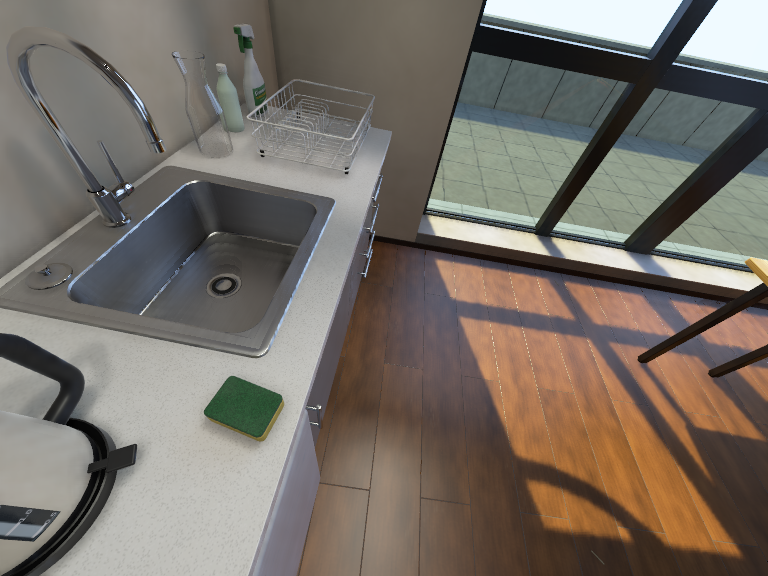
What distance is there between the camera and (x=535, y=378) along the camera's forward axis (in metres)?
1.60

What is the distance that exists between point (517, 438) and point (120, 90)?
5.649 feet

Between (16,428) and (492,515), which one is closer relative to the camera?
(16,428)

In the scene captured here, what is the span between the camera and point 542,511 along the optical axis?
3.957 ft

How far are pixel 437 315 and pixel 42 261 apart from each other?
1583 mm

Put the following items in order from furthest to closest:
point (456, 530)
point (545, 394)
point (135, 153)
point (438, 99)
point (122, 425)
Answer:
point (545, 394), point (438, 99), point (456, 530), point (135, 153), point (122, 425)

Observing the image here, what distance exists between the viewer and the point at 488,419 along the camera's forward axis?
1.42 metres

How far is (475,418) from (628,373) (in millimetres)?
1029

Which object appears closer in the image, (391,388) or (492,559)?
(492,559)

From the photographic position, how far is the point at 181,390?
0.47m

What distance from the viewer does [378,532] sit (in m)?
1.09

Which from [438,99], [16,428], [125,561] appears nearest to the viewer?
[16,428]

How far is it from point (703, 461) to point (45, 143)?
2.64m

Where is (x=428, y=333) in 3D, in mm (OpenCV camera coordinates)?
(257, 263, 1693)

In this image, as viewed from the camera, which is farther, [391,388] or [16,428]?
[391,388]

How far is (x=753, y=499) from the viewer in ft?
4.42

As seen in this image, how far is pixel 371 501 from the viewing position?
115.0cm

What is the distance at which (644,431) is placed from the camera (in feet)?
4.88

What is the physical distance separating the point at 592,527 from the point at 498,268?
1.47 metres

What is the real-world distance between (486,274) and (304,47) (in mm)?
1658

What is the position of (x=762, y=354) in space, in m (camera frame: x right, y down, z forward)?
(1.999, 0.351, 1.547)

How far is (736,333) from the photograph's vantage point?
2039mm

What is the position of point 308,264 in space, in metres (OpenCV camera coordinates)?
(-0.176, -0.055, 0.681)
